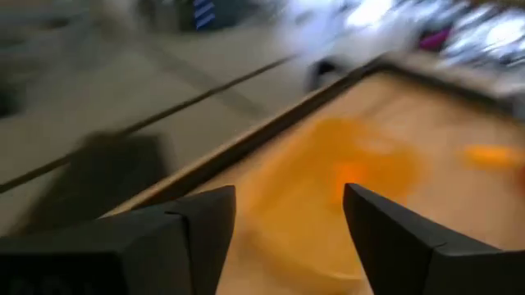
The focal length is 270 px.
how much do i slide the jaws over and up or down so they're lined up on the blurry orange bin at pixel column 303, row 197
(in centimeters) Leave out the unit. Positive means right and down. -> [4.0, 12.2]
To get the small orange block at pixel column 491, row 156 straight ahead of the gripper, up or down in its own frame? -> down
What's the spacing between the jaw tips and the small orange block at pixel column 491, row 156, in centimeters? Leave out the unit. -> 44.2
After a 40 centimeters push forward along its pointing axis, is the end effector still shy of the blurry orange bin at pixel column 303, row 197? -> no
